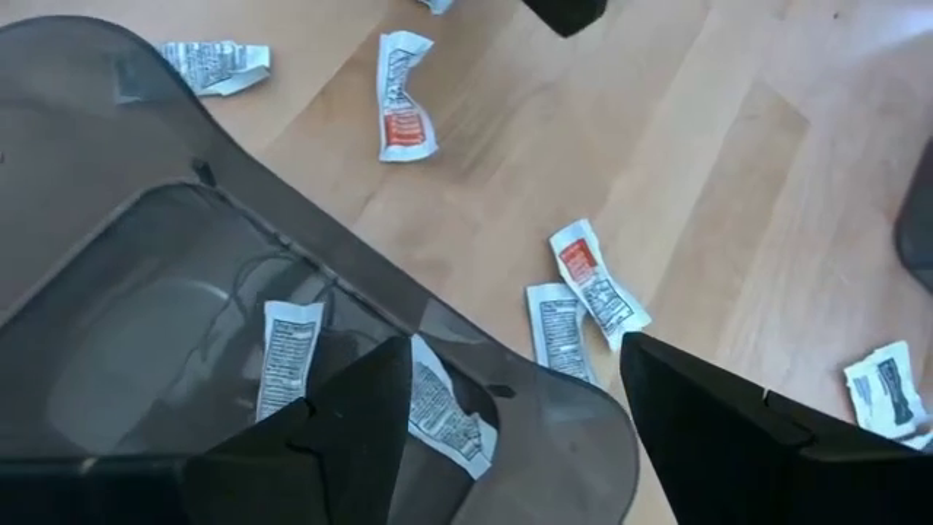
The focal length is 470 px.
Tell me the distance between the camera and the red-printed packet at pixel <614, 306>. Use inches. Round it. 9 inches
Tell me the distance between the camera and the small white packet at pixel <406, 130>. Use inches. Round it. 8 inches
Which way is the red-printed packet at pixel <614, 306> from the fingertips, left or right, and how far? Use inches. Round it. right: 2 inches
